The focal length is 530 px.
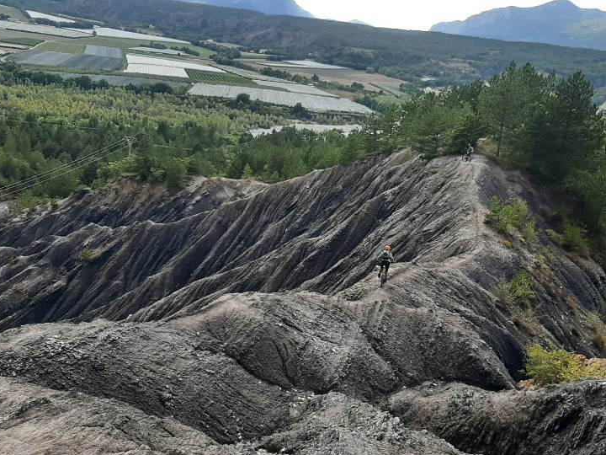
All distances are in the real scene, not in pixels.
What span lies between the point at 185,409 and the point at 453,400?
10.6 m

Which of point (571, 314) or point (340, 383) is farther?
point (571, 314)

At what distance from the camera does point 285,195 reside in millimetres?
66859

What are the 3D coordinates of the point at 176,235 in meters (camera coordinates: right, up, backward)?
(-16.32, -1.04, -70.05)

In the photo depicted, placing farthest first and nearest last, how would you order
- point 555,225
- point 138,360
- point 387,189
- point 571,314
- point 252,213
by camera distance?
point 252,213
point 387,189
point 555,225
point 571,314
point 138,360

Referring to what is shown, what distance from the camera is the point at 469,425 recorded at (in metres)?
20.1

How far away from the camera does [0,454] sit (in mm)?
16202

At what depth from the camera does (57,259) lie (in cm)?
7048

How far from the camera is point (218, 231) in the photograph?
68.1 m

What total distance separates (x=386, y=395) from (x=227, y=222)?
48.9m

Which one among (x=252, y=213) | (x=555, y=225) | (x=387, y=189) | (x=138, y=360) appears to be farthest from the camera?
(x=252, y=213)

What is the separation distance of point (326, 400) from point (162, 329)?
798 centimetres

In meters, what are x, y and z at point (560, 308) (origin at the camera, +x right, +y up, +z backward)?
(15.93, -5.04, -31.25)

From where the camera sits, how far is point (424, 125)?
56.0 m

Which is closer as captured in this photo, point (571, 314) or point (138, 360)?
point (138, 360)

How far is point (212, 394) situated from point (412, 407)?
8.18 meters

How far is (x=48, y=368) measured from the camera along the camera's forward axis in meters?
20.3

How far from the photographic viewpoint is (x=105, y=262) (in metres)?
68.3

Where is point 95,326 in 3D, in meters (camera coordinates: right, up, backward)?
(-9.07, -4.36, -24.06)

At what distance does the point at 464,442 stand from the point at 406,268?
39.7ft

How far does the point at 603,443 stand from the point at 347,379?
9.91 meters

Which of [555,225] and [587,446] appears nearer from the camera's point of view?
[587,446]

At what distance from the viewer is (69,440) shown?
1638 cm
